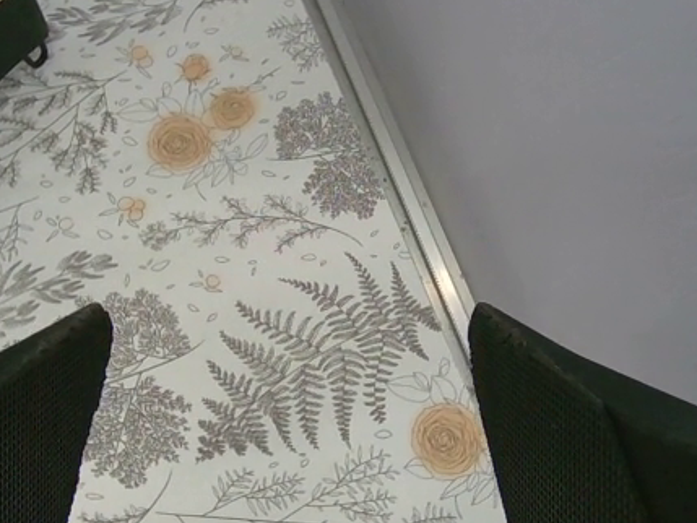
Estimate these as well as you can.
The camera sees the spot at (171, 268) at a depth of 36.7 cm.
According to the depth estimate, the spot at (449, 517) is 35.3 cm from the camera.
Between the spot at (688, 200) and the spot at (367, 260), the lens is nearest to the spot at (688, 200).
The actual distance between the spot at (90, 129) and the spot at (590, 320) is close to 30.7 cm.
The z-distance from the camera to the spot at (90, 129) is 38.3 cm.
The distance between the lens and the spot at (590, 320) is 32.8 cm.
